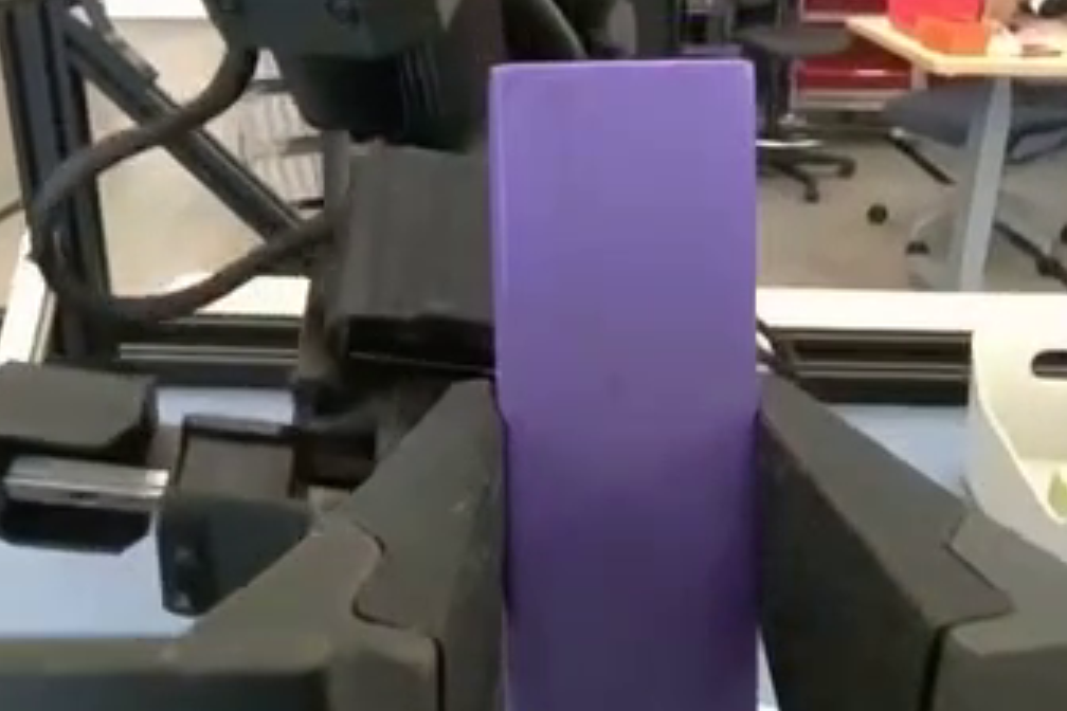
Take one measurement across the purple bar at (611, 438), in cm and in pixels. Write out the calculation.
True size ≈ 2.3 cm
Opposite edges: (507, 441), (754, 436)
Size in pixels = √((754 - 507)² + (441 - 436)²) = 247 px
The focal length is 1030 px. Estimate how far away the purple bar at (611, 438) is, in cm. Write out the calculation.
Distance from the camera = focal length × true size / size in pixels = 1030 × 2.3 / 247 = 9.6 cm
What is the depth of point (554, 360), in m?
0.090
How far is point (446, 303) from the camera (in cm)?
21.4
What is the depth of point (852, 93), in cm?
378.6
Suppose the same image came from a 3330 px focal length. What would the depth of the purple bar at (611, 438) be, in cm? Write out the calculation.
Distance from the camera = focal length × true size / size in pixels = 3330 × 2.3 / 247 = 31.0 cm
